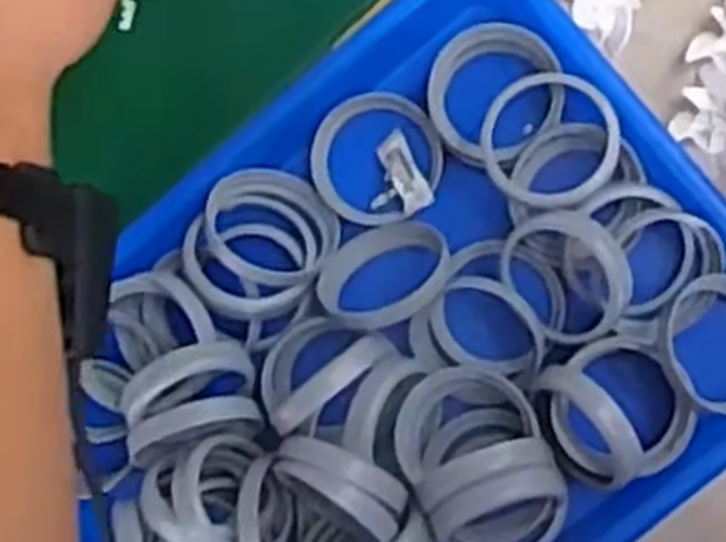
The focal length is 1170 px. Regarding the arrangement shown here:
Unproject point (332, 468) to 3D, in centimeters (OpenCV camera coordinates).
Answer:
(-1.3, 8.4, 50.2)

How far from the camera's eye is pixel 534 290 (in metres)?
0.531

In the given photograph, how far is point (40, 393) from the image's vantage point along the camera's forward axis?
40.8cm

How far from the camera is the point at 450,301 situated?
1.753 ft

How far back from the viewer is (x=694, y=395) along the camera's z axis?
496 millimetres

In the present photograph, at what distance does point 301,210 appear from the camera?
545 mm

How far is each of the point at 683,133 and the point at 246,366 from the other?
224 mm

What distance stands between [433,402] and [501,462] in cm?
4.8

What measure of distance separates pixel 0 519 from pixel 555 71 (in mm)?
291

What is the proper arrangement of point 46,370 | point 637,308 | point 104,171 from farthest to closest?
point 104,171 > point 637,308 > point 46,370

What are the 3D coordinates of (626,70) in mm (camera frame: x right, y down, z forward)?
(121, -92, 530)

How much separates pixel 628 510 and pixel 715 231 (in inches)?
5.06

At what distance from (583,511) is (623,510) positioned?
0.90 inches

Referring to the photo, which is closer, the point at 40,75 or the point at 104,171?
the point at 40,75

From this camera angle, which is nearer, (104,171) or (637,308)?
(637,308)

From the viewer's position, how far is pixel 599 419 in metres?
0.485

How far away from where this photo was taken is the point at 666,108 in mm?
522

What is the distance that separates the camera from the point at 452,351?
52.6 centimetres

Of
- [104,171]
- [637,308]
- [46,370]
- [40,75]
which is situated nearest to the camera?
[46,370]

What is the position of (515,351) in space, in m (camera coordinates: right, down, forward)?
(0.069, 0.036, 0.523)

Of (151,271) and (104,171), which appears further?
(104,171)

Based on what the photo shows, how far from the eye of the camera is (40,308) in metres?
0.415

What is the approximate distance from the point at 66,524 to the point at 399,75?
0.841 feet
